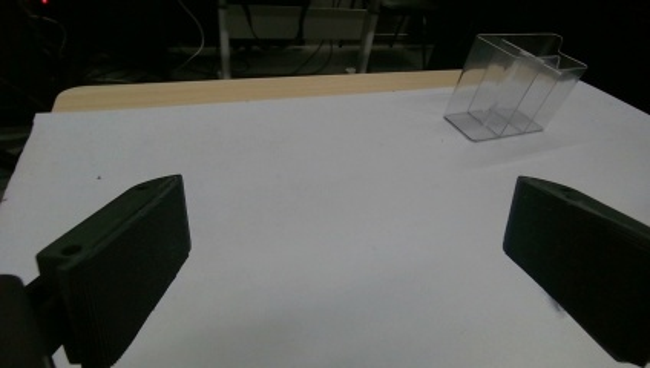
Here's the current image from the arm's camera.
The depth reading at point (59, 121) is 312 millimetres.
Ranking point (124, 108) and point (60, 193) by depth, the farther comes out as point (124, 108).
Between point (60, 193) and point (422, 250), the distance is 279 millimetres.
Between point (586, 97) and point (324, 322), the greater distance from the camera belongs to point (586, 97).
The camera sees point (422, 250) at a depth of 259 millimetres.
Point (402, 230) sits 272 millimetres from the camera.
